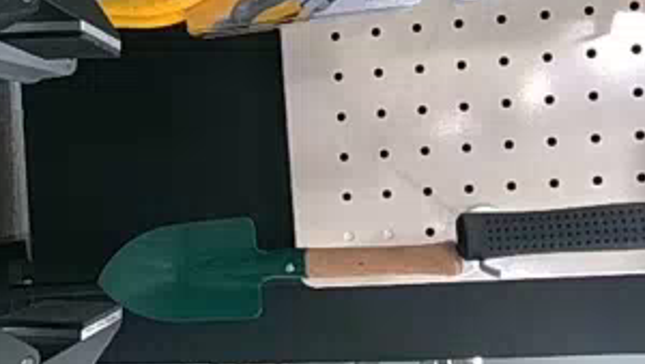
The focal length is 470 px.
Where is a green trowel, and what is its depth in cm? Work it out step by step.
Position in the image: (194, 270)
Opposite edges: (104, 269), (459, 269)
Apparent size = 459 - 104 = 355 px
Real size: about 20.7 cm
Distance from the camera = focal length * real size / apparent size = 470 * 20.7 / 355 = 27.4 cm
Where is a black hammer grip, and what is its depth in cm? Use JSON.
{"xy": [600, 231], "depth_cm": 23.3}
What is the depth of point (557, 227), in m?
0.237
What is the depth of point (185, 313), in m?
0.286
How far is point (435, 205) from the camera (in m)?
0.332
